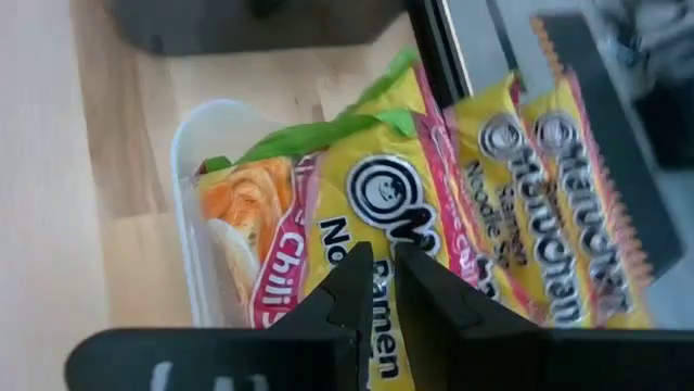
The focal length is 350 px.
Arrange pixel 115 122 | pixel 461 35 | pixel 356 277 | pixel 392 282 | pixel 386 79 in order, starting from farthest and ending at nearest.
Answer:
pixel 461 35 → pixel 115 122 → pixel 386 79 → pixel 392 282 → pixel 356 277

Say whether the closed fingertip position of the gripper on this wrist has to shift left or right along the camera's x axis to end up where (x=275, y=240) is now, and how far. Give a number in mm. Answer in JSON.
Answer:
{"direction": "left", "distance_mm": 37}

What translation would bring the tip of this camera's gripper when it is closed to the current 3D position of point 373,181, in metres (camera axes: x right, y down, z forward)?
(-0.004, -0.024, 0.003)

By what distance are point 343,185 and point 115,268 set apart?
131 millimetres

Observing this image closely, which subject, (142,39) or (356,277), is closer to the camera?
(356,277)

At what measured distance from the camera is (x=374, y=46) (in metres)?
0.265

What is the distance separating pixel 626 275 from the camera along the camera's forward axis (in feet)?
0.505

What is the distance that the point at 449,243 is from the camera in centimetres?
11.3

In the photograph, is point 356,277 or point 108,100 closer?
point 356,277

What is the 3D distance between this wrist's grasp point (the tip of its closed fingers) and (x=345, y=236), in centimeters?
1.5

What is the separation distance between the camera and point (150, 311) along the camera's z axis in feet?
0.560

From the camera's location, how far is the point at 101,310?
163 mm

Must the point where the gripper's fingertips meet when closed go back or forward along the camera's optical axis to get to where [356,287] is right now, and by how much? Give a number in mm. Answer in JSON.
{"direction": "back", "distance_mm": 35}

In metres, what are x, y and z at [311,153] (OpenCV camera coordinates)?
(-0.015, -0.016, 0.127)

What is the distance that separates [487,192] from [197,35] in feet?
0.566

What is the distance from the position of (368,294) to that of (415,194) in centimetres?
4.4

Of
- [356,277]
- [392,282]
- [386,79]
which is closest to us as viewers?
[356,277]

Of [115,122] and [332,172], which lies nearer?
[332,172]

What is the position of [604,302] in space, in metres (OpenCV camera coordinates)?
(0.111, 0.046, 0.152)

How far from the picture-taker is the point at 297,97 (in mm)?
230

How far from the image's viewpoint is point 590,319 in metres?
0.149

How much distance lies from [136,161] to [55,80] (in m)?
0.055

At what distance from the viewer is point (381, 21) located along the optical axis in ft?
0.768

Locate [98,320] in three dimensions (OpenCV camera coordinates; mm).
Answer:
(-119, 57, 161)

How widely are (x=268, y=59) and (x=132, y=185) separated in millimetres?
113

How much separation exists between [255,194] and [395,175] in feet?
0.170

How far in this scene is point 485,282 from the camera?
134 mm
